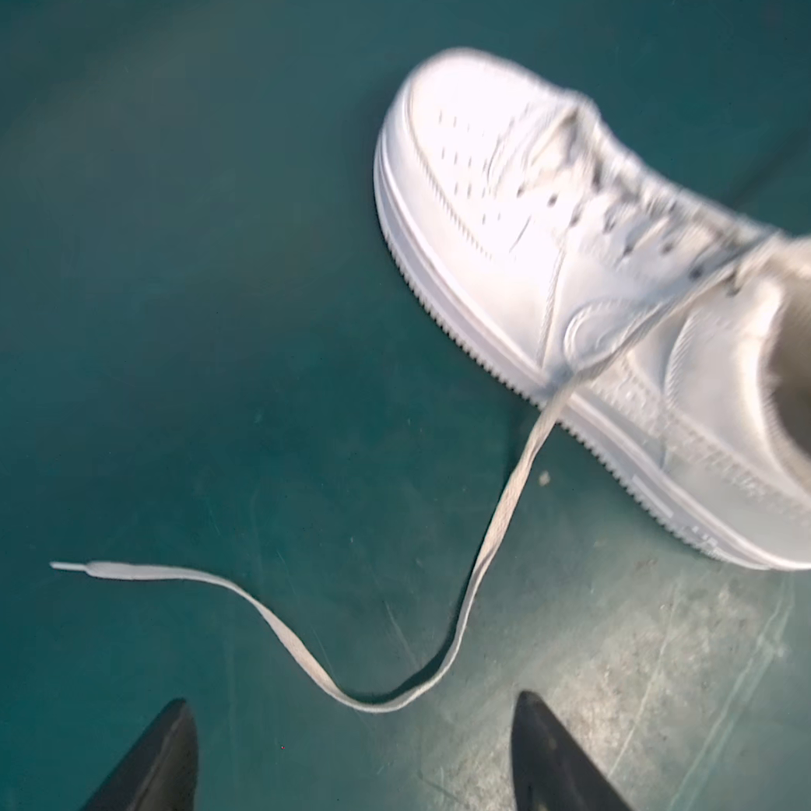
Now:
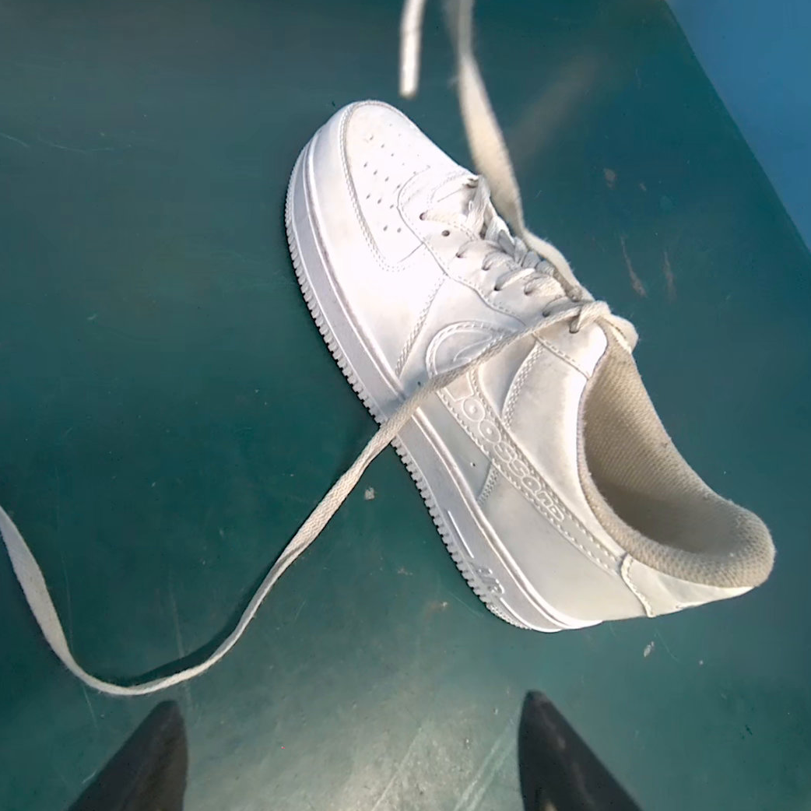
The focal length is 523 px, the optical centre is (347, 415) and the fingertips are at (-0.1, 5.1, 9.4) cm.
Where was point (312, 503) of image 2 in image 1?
[491, 508]
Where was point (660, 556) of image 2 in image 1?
out of view
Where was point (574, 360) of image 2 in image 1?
[742, 327]
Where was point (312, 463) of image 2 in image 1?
[480, 469]
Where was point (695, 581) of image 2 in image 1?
out of view
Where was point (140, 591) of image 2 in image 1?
[370, 627]
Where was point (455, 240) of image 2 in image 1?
[565, 206]
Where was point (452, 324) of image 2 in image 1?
[585, 306]
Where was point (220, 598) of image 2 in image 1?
[434, 615]
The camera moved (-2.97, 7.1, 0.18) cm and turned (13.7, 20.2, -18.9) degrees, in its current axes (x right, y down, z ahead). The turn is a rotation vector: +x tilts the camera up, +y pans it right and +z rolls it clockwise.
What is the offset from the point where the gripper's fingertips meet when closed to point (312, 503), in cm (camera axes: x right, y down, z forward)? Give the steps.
In image 1: (491, 508)
Lens distortion: small
Corrected for the turn = (491, 508) rotated by (-13.7, -20.2, 18.9) degrees = (248, 655)
Disparity in y = 655 - 503 = 152 px
Pixels from centre = 655 - 415 = 240 px
Depth = (focal length * move down - pixels from centre * move ahead) / disparity = (523 * 7.1 - 240 * 0.18) / 152 = (3713.3 - 43.2) / 152 = 3670.1 / 152 = 24.1 cm
Right of the camera ~ -1.6 cm
Down from the camera ~ 3.8 cm
From the fingertips = (right, down, depth) - fingertips = (-1.6, 3.8, 24.1) - (-0.1, 5.1, 9.4) = (-1.5, -1.3, 14.7) cm
Would closing now pinch that exact spot? no
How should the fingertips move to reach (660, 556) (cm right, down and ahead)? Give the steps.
In image 1: out of view, so can't triangulate
Estimated depth ~ 19.1 cm
Right of the camera ~ 11.5 cm
Down from the camera ~ 4.7 cm
From the fingertips = (right, down, depth) - fingertips = (11.5, 4.7, 19.1) - (-0.1, 5.1, 9.4) = (11.6, -0.4, 9.7) cm
Would closing now pinch that exact spot? no
